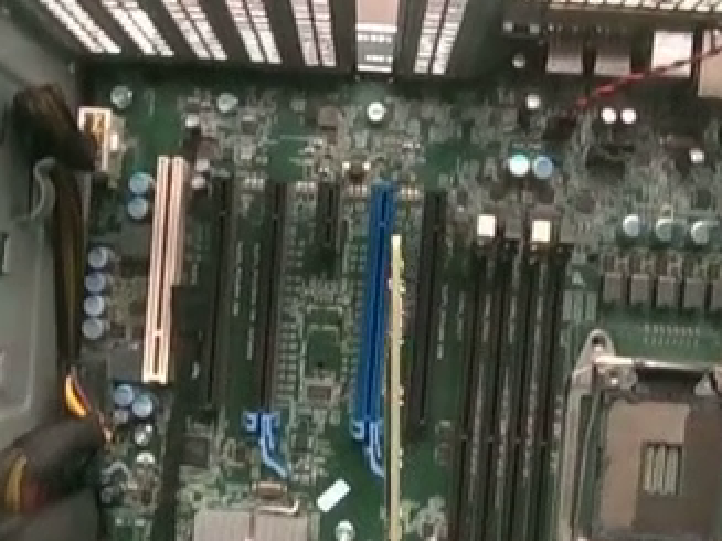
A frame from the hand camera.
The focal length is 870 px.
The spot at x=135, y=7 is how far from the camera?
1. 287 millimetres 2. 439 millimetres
1
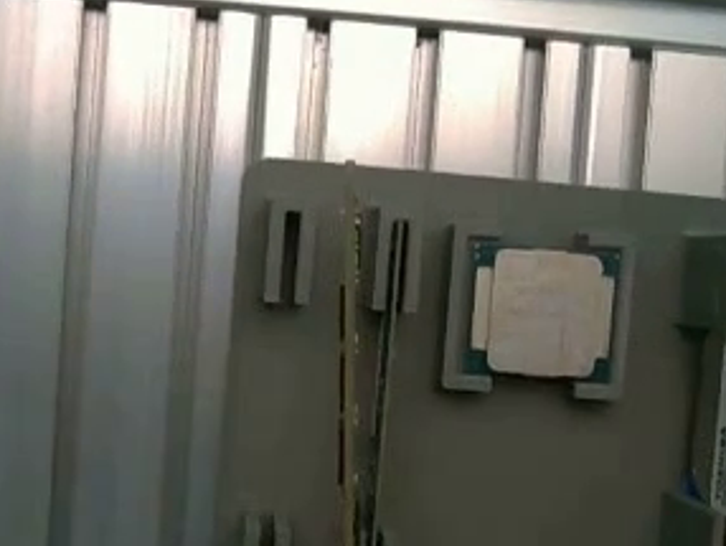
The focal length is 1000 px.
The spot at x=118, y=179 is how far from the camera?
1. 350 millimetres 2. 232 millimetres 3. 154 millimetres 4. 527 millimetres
1
